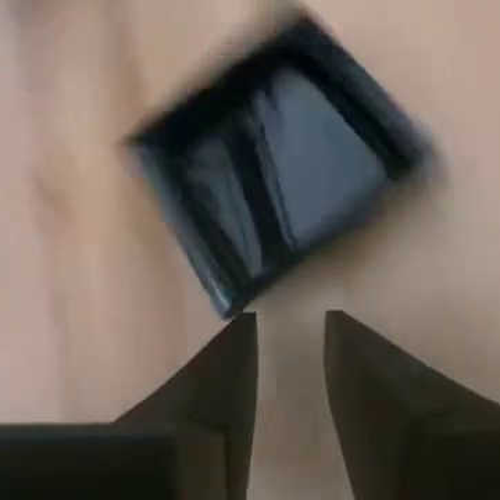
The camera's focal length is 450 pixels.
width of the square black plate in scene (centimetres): 6.3
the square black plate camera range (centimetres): 12.0
